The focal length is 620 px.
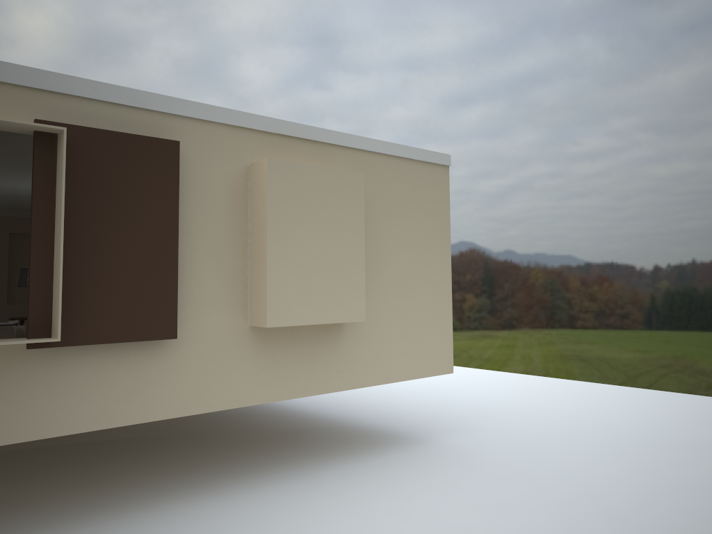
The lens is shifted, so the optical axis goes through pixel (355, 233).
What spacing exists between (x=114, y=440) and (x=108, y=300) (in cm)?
333

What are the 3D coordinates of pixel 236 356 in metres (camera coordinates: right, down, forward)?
(-0.97, 0.99, 4.97)

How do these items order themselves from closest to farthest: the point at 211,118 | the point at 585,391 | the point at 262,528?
the point at 262,528, the point at 211,118, the point at 585,391

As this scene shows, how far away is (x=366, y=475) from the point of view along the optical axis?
5471 millimetres

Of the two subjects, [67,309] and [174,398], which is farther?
[174,398]

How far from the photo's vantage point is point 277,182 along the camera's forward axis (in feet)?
16.4

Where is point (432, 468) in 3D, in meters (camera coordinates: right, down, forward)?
(0.70, 2.16, 5.68)

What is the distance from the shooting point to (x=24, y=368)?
3956 millimetres

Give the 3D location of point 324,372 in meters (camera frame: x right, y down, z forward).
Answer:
(-0.29, 1.25, 5.55)

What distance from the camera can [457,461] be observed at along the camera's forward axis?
232 inches

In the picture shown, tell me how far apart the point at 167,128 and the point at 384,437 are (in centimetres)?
411

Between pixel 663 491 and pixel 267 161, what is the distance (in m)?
4.17

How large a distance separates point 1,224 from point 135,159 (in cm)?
864

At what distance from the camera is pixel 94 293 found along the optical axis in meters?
4.15

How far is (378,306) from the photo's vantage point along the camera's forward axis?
19.8 feet

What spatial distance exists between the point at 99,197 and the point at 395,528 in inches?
121

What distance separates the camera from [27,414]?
13.0 feet

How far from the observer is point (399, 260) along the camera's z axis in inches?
247

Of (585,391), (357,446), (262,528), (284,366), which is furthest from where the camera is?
(585,391)

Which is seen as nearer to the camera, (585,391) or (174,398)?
(174,398)

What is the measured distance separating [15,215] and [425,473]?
9.60m

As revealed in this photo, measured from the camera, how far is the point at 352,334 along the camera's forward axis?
5799 mm

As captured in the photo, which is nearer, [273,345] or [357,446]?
[273,345]
